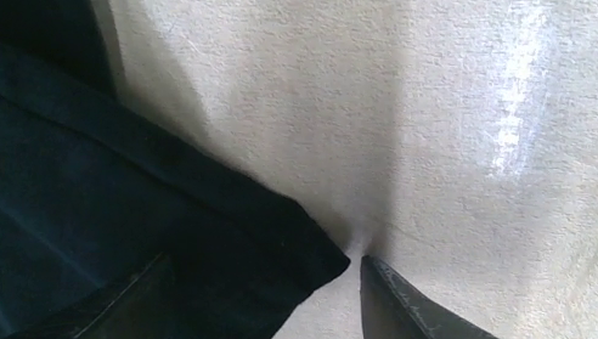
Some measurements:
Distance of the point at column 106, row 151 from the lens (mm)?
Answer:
about 129 millimeters
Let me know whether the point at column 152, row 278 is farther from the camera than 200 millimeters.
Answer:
no
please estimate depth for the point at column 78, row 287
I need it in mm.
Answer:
about 154 millimeters
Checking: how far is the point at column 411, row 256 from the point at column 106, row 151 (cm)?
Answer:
about 8.7 centimeters
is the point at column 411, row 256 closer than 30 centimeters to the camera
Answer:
yes
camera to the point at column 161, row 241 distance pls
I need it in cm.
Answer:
about 13.7 centimeters
